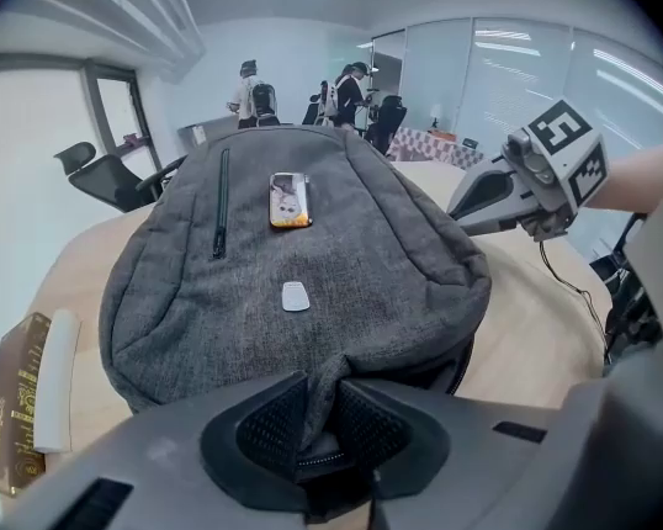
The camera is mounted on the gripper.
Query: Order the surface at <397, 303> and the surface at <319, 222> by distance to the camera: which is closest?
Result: The surface at <397, 303>.
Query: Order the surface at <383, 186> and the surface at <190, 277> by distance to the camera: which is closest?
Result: The surface at <190, 277>.
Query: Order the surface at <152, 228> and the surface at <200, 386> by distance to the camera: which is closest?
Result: The surface at <200, 386>.
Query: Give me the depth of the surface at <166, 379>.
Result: 88 mm.
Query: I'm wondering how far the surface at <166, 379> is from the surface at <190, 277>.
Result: 83 mm.
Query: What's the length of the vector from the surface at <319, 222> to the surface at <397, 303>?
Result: 103 mm.
